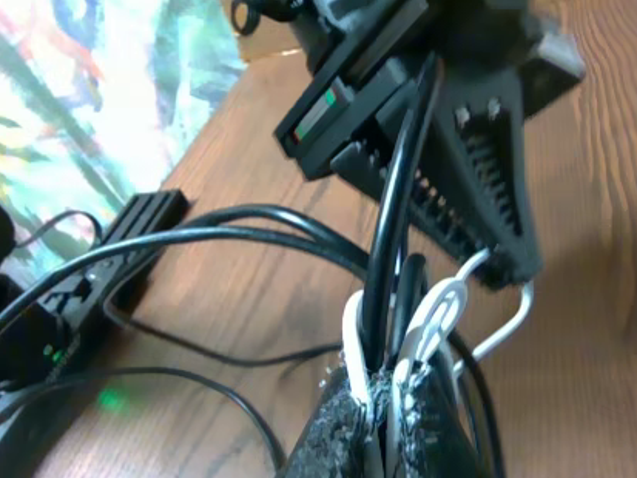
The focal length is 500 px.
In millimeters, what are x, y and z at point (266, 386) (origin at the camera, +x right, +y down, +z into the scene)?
(-34, 98, 341)

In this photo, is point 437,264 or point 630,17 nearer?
point 437,264

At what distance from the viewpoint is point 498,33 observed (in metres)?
0.160

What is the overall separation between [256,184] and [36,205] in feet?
3.145

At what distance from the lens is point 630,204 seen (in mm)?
340

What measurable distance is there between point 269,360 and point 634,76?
42.5cm

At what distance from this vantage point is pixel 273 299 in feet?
1.304

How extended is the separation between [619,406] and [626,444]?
21 millimetres

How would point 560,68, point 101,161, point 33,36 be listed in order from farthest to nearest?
point 101,161 > point 33,36 > point 560,68

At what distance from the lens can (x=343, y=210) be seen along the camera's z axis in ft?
1.473

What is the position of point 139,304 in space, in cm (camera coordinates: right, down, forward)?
(-15.4, 5.7, 45.3)

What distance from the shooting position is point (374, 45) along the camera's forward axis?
0.520 ft

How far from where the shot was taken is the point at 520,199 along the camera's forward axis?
0.176 metres

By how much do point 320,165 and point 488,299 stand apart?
18.8 centimetres

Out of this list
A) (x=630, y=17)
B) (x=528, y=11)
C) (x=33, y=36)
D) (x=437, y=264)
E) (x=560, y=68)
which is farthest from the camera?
(x=33, y=36)

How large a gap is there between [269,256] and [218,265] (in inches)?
1.92

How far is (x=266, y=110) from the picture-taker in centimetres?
65.8

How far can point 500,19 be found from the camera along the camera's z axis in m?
0.156

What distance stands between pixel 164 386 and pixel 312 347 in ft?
0.370

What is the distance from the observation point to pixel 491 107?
173 mm

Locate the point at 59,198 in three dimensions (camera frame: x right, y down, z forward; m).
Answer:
(-0.598, -0.096, 1.228)

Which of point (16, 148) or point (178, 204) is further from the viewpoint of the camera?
point (16, 148)
